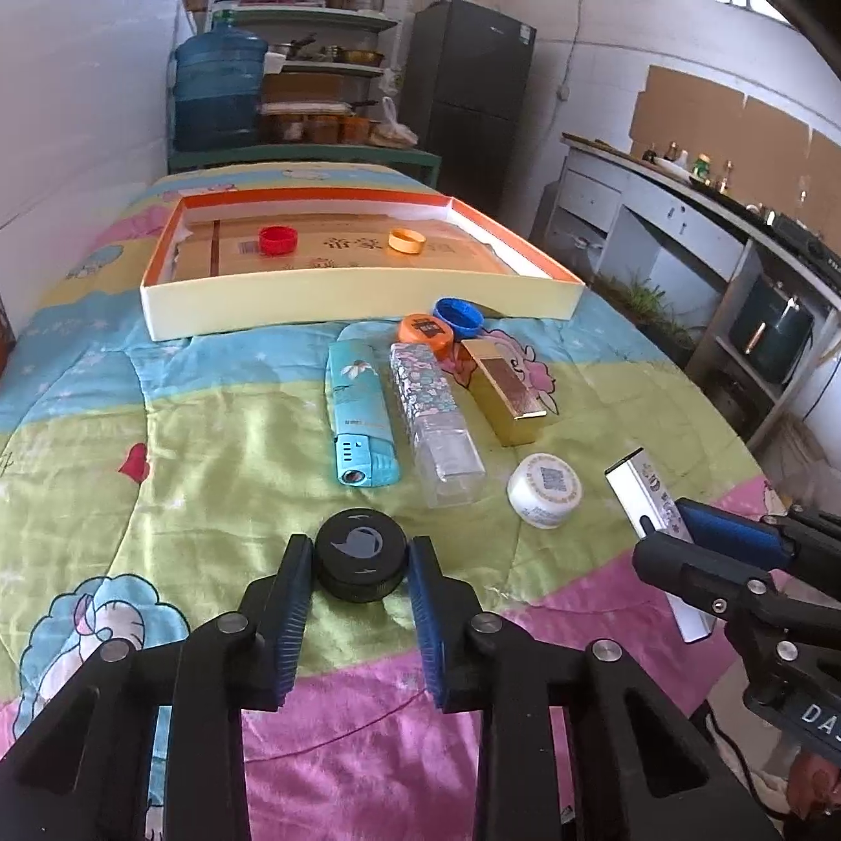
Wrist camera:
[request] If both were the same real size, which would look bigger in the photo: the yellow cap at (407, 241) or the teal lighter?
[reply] The teal lighter
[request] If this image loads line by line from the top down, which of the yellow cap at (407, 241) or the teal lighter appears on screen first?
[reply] The yellow cap
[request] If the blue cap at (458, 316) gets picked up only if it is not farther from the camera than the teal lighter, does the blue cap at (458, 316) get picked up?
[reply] No
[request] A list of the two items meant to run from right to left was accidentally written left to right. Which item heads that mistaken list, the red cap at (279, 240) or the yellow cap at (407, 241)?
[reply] The red cap
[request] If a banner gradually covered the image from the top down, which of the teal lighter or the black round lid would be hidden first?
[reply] The teal lighter
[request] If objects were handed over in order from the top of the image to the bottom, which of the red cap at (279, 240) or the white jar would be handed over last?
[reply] The white jar
